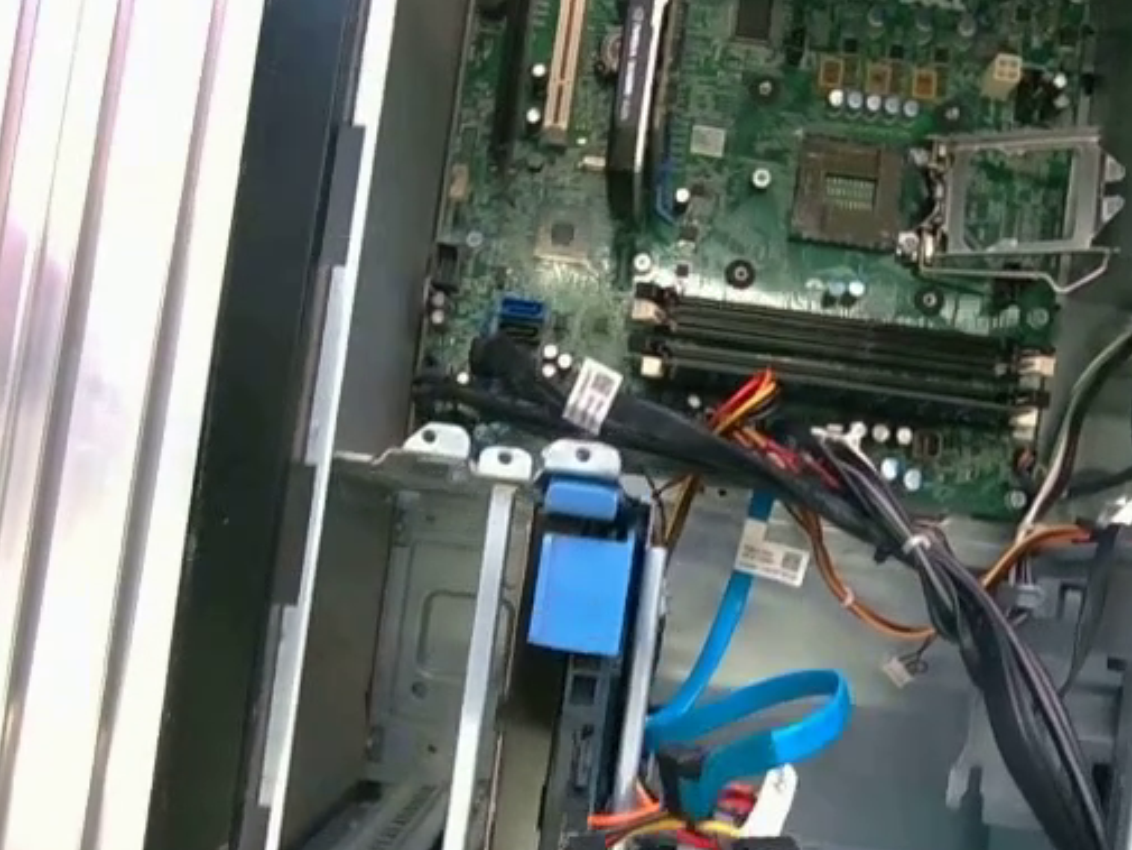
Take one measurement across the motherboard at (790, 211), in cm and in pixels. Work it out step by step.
Actual span: about 25.1 cm
Edges: (451, 155), (1104, 264)
Span in pixels = sqrt((1104 - 451)^2 + (264 - 155)^2) = 662 px
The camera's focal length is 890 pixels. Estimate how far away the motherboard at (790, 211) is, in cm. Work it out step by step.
Distance = focal length * actual span / span in pixels = 890 * 25.1 / 662 = 33.7 cm
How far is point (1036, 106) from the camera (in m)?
0.346
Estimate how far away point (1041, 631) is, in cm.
32.0
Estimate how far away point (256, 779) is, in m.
0.196
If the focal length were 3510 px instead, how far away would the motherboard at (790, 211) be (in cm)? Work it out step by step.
Distance = focal length * actual span / span in pixels = 3510 * 25.1 / 662 = 133.1 cm
